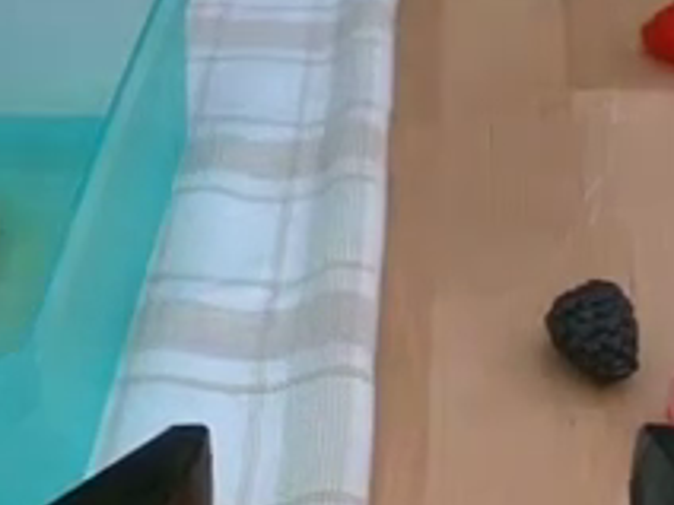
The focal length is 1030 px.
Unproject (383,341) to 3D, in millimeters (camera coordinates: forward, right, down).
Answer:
(285, 13, 25)

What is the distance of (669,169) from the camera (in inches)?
13.26

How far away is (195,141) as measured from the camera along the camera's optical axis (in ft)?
1.141

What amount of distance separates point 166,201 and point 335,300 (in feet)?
0.223

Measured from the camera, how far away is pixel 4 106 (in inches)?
14.39

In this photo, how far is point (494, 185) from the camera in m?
0.333

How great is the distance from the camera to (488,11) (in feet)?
1.356

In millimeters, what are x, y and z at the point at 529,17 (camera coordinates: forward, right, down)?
(408, 75, -92)

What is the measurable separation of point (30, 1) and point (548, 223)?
0.598ft

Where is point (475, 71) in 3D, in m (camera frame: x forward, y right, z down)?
(0.381, 0.051, -0.066)

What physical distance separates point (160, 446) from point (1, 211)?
0.247 metres

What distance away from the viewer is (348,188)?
1.048ft

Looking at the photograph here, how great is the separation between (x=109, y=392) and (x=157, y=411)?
1.4 centimetres

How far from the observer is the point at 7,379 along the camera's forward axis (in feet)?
0.655

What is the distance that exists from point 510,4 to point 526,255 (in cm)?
14.7

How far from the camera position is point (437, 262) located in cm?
30.8

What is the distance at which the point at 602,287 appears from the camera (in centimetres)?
26.9
